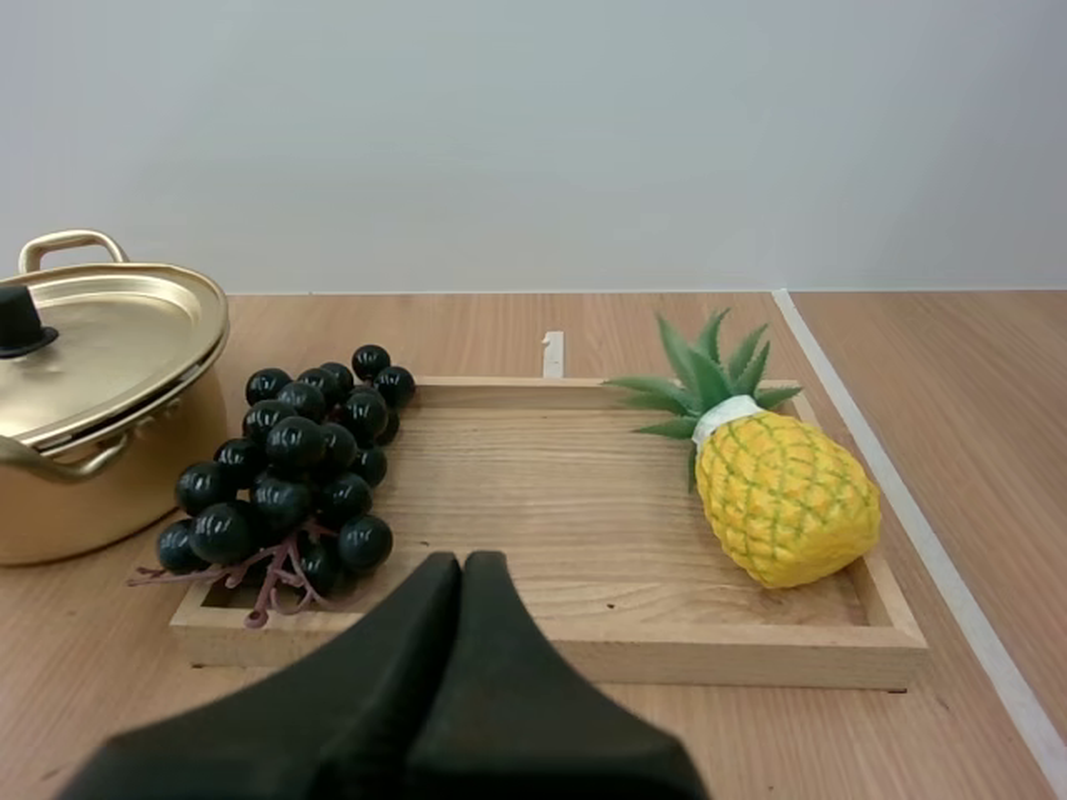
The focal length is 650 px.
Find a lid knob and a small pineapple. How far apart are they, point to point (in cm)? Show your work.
Lid knob: pixel (24, 334), depth ≈ 27.7 cm
Small pineapple: pixel (791, 504), depth ≈ 22.0 cm
Offset across the image ≈ 31.6 cm
Depth offset = 27.7 - 22.0 = 5.7 cm
Distance = sqrt(offset across the image^2 + depth offset^2) = sqrt(31.6^2 + 5.7^2) = 32.1 cm
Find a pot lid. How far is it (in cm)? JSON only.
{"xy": [124, 329], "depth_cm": 30.2}
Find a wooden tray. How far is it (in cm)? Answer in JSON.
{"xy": [527, 467], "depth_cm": 31.3}
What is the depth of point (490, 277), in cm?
47.9
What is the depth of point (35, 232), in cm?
47.1
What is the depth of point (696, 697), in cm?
22.5
